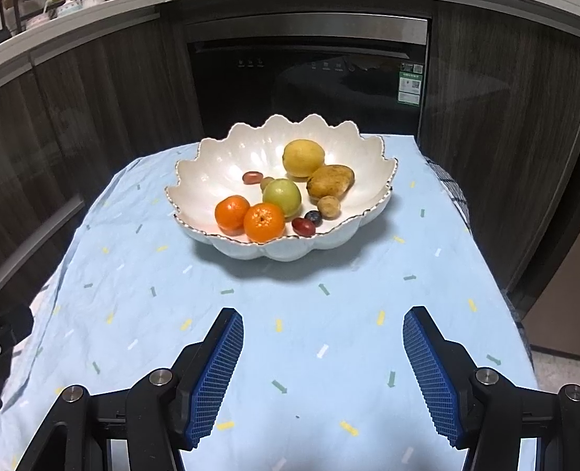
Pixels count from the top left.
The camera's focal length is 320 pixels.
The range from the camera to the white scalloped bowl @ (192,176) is 42.3 centimeters.
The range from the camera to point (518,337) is 23.9 centimeters.
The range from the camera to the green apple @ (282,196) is 37.7 centimeters.
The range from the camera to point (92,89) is 56.1 centimeters.
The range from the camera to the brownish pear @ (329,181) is 39.3 centimeters.
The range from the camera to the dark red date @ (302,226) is 37.0 centimeters.
